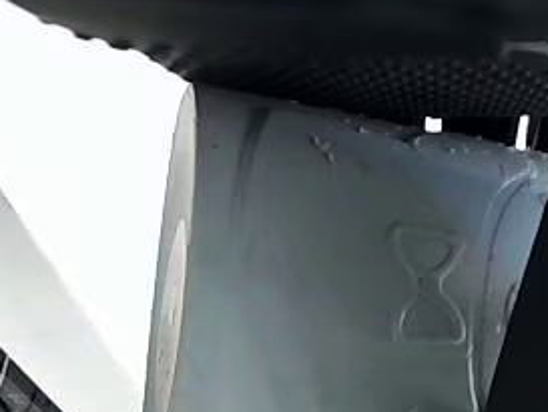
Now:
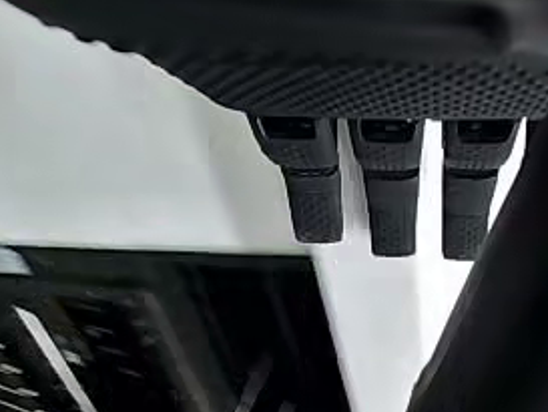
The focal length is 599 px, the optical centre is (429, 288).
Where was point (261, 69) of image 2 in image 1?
on the gripper
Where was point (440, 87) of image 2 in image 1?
on the gripper
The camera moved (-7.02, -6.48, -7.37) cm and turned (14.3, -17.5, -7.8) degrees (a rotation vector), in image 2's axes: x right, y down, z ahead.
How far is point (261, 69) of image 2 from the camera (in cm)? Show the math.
In image 1: it moves with the camera, so can't triangulate
Depth by eye ~ 7.5 cm
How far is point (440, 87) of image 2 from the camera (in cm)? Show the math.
In image 1: it moves with the camera, so can't triangulate
Depth by eye ~ 7.6 cm
